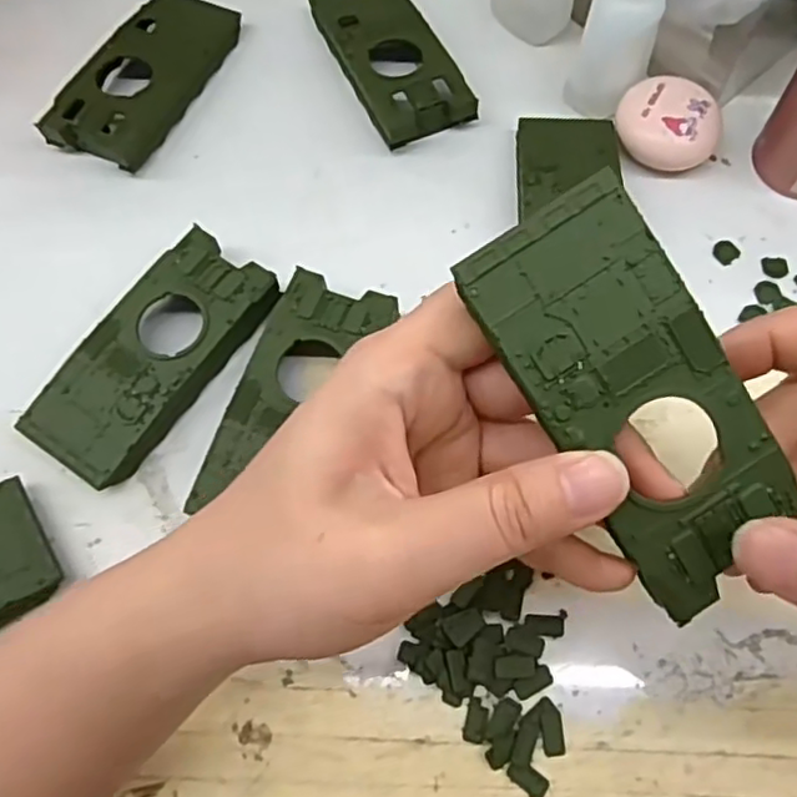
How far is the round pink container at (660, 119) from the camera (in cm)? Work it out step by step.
Edge pixels: (613, 124), (721, 124)
True span ≈ 5.1 cm
Span in the image = 721 - 613 = 108 px
Focal length ≈ 740 px
Depth = focal length * true span / span in the image = 740 * 5.1 / 108 = 34.9 cm
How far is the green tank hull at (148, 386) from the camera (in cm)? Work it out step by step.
Edge pixels: (255, 264), (75, 474)
True span ≈ 11.1 cm
Span in the image = sqrt((255 - 75)^2 + (474 - 264)^2) = 277 px
Depth = focal length * true span / span in the image = 740 * 11.1 / 277 = 29.7 cm
